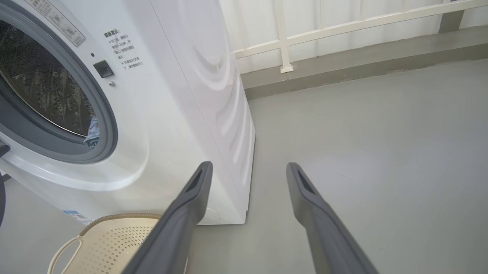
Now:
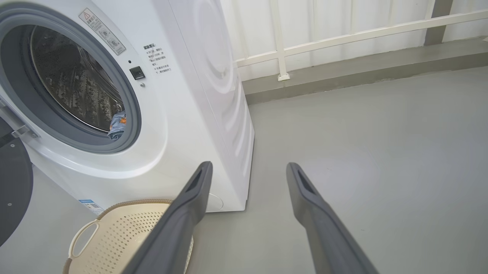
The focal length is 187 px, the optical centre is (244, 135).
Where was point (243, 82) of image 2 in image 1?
[242, 75]
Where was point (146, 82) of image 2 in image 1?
[116, 80]
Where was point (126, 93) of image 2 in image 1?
[94, 94]
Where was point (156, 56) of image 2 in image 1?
[122, 46]
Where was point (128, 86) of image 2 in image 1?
[95, 86]
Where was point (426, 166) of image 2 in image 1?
[451, 171]
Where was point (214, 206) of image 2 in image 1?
[210, 219]
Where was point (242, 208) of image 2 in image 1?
[242, 221]
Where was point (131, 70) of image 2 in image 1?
[95, 65]
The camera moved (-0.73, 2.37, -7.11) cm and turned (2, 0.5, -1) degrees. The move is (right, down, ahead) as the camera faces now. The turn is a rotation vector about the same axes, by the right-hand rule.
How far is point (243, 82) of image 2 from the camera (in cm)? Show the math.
In image 1: (242, 75)
Lens distortion: small
Corrected for the turn = (242, 75) rotated by (-2, -0.5, 1) degrees = (241, 82)
Disparity in x = 241 - 243 = -2 px, too small to triangulate
Estimated depth ~ 114.2 cm
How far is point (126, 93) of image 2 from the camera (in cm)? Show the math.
In image 1: (94, 94)
Lens distortion: small
Corrected for the turn = (94, 94) rotated by (-2, -0.5, 1) degrees = (93, 98)
Disparity in x = 93 - 126 = -33 px
Pixels from centre = 93 - 244 = -151 px
Depth = (focal length * move right - pixels from centre * move ahead) / disparity = (187 * (-0.73) - (-151) * (-7.11)) / (-33) = (-136.51 - 1073.61) / (-33) = -1210.12 / (-33) = 36.7 cm
